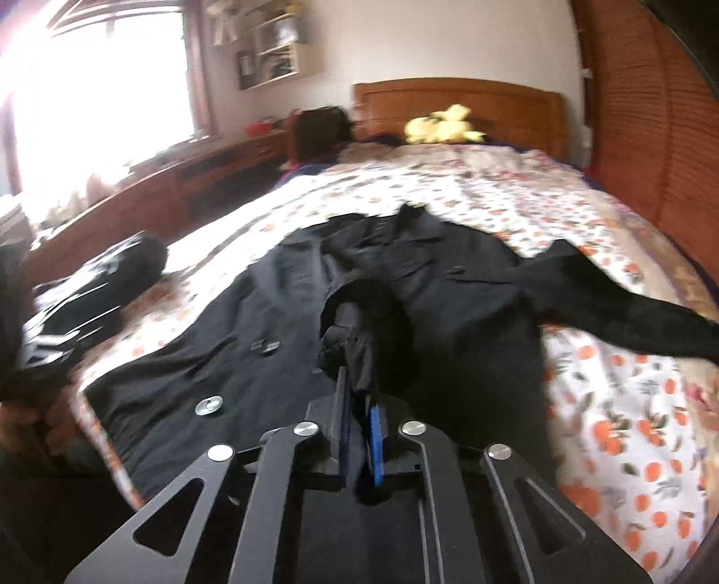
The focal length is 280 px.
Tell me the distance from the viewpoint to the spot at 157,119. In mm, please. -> Roughly 1172 millimetres from the viewpoint.
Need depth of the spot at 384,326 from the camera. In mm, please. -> It's 149 millimetres away.
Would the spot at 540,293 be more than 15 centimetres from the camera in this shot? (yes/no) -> Yes
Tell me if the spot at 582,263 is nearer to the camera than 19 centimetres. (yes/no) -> No
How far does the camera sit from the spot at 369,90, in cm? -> That's 153.0 centimetres.
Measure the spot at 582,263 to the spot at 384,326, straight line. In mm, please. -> roughly 346 millimetres
